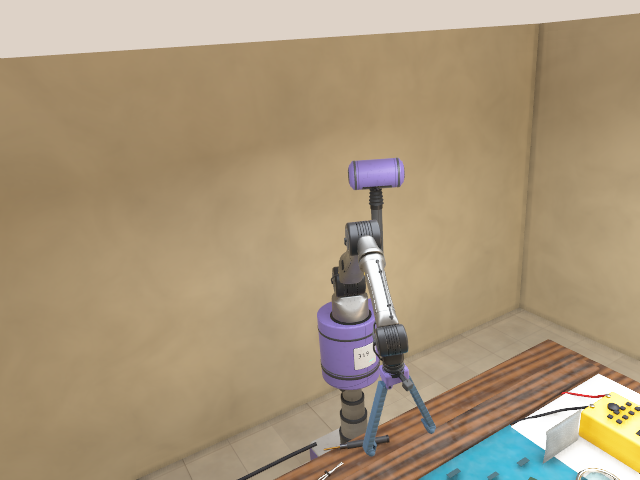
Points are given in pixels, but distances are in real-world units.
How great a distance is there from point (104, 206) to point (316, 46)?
4.813ft

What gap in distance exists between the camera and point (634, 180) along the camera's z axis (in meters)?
3.46

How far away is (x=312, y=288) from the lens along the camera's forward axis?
3.34m

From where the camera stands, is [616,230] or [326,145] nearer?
[326,145]

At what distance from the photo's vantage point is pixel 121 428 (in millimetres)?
2895

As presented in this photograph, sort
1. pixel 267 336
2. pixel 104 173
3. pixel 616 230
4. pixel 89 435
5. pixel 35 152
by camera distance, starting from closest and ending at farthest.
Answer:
pixel 35 152 < pixel 104 173 < pixel 89 435 < pixel 267 336 < pixel 616 230

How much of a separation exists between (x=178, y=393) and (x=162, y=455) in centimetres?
41.7

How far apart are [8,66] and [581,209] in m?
3.77

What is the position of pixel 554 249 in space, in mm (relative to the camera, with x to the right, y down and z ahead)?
(1928, 78, 4139)

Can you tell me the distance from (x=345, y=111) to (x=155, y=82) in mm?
1149

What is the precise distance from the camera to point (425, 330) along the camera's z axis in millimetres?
4029

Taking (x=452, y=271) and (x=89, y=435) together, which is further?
(x=452, y=271)

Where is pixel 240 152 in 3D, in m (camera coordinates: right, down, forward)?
(-0.446, -0.491, 2.825)

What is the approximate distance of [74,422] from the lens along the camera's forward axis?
2.74m

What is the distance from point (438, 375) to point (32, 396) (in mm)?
2645

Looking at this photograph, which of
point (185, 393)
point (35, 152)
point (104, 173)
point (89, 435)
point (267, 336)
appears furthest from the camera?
point (267, 336)

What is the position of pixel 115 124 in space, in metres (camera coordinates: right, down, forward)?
(-0.997, -0.563, 2.455)

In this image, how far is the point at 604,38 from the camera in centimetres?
339.9

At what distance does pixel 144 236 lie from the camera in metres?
2.67

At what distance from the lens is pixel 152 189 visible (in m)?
2.63

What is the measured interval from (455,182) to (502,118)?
63.1 cm

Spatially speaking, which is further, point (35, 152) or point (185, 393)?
point (185, 393)

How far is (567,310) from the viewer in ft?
13.69
